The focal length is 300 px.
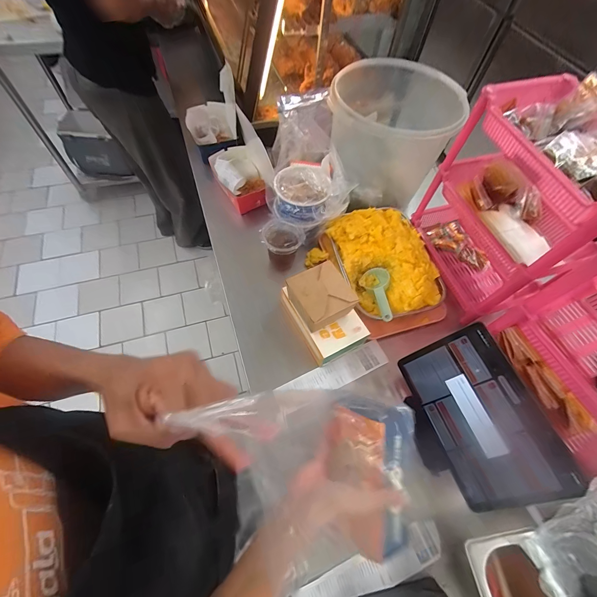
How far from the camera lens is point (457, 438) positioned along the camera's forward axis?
1.607ft

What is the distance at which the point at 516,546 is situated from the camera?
1.334 feet

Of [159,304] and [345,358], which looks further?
[159,304]

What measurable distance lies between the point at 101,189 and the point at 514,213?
1.89 meters

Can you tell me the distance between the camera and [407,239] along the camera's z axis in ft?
2.11

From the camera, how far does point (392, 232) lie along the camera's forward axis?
650mm

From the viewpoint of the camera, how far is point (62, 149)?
1.48 m

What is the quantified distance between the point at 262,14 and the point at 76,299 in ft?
4.83

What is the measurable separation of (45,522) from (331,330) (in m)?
0.45

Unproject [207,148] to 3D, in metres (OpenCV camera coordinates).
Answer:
(-0.241, -0.398, 0.789)

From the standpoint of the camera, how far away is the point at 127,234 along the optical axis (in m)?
1.58

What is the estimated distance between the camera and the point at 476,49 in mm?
1452

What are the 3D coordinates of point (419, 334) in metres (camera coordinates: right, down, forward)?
(0.278, 0.084, 0.681)

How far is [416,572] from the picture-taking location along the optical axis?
1.468 feet

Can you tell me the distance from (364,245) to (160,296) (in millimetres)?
1166

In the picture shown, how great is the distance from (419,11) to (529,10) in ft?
3.97

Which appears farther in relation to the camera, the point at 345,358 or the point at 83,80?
the point at 83,80

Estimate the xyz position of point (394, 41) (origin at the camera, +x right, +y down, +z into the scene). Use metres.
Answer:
(0.226, -0.608, 0.702)

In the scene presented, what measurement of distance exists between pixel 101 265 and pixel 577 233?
5.752 feet

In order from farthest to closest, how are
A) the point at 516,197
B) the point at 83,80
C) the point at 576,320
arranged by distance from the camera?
the point at 83,80 > the point at 516,197 > the point at 576,320

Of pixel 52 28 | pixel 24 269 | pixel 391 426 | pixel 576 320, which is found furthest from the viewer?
pixel 24 269

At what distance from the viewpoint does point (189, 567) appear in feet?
0.89

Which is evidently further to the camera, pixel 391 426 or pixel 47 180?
pixel 47 180
